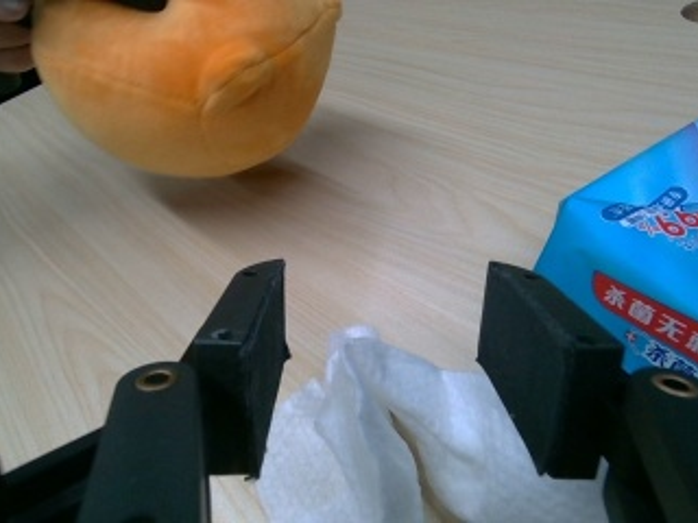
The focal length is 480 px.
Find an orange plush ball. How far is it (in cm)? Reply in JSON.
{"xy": [186, 83], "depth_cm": 20.0}
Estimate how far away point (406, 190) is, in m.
0.264
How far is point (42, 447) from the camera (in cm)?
19.7
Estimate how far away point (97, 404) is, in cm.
20.6
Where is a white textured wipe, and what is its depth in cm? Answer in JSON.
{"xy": [459, 419], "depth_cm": 14.5}
